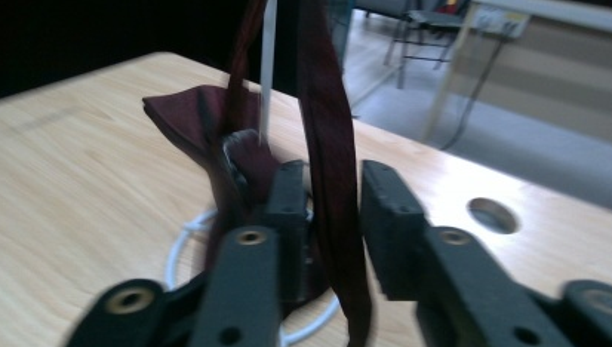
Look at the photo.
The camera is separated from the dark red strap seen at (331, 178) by 10 cm.
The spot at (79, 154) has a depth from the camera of 33 cm.
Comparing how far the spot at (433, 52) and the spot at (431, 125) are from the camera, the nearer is the spot at (431, 125).
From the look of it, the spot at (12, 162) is 31 cm from the camera.
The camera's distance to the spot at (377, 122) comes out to 177 cm.
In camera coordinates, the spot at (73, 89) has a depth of 43 cm.
